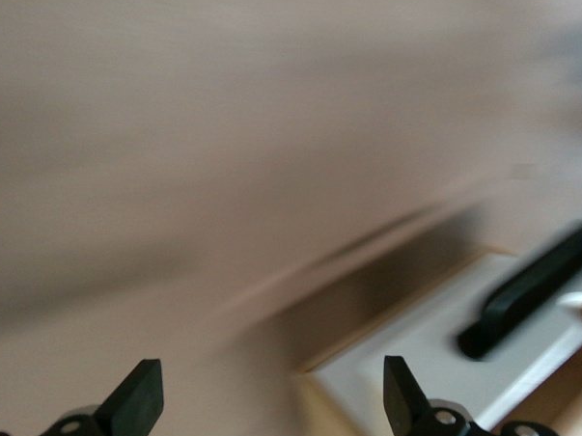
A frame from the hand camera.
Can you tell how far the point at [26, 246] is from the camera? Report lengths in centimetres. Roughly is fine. 22
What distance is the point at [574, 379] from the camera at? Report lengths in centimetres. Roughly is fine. 35
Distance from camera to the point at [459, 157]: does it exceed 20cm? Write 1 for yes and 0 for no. 1
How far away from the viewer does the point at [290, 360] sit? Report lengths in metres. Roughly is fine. 0.39
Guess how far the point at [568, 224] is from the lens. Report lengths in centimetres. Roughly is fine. 73
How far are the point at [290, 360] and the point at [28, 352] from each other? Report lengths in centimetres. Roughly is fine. 23
